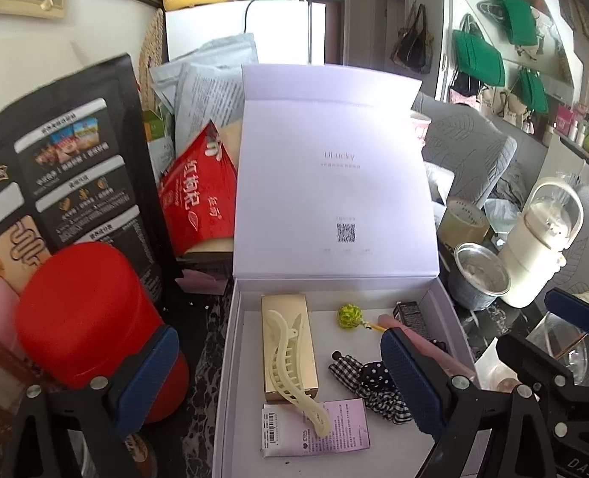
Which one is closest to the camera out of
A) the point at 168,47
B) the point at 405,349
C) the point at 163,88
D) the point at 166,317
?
the point at 405,349

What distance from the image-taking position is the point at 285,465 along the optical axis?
158 millimetres

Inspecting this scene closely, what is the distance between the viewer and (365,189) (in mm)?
276

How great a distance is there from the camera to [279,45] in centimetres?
67.1

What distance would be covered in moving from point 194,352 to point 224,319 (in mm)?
53

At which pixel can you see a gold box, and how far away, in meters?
[283, 303], 0.247 meters

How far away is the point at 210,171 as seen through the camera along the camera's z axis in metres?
0.275

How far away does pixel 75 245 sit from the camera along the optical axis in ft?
0.451

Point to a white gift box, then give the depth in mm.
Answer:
[232,395], 186 mm

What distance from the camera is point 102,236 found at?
0.182m

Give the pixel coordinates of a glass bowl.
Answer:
(567,348)

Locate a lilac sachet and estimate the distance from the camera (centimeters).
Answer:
(316, 429), 16.5 centimeters

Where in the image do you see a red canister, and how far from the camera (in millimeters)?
(87,319), 104 millimeters

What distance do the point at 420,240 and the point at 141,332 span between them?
0.277 metres

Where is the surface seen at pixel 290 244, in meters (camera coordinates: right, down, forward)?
(-0.004, 0.006, 0.257)

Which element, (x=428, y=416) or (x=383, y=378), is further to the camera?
(x=383, y=378)

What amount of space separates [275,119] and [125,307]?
259 mm

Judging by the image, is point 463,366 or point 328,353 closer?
point 463,366

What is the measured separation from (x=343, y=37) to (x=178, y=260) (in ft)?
12.256

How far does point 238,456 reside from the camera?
0.161 meters

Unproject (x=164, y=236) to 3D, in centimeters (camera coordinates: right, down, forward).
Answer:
(-13.2, -0.4, 24.4)

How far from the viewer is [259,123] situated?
11.35 inches

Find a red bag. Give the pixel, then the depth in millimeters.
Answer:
[200,191], 268 millimeters
